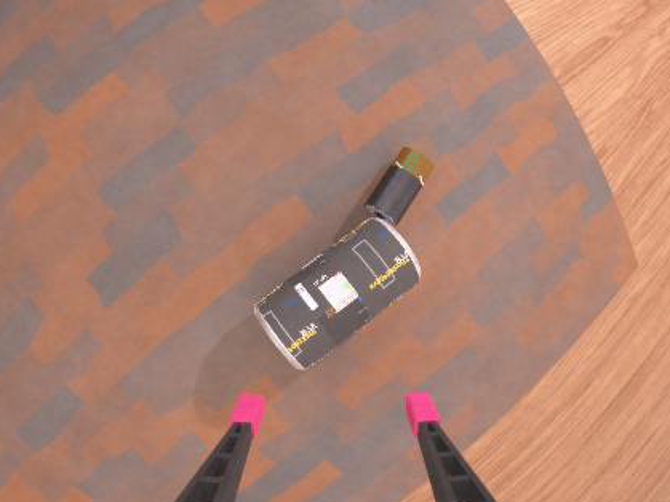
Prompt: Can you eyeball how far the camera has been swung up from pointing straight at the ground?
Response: Approximately 14 deg

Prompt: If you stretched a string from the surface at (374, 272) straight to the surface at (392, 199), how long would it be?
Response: Approximately 0.07 meters

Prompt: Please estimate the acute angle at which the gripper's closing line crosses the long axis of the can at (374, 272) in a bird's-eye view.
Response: Approximately 35 deg

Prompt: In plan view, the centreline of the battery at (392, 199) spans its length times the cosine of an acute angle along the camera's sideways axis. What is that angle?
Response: Approximately 55 deg

